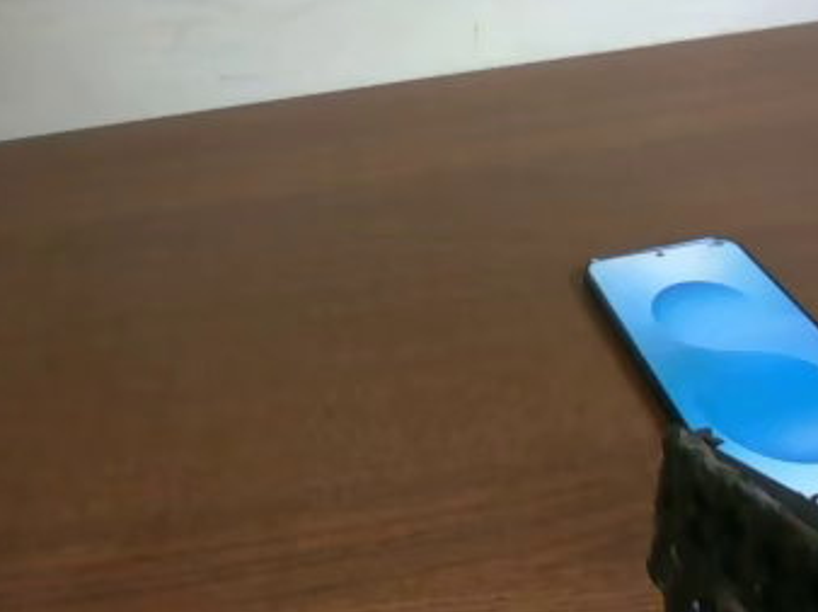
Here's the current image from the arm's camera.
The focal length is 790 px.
distance camera to the phone = 305 mm
lateral gap to the phone = right by 180 mm
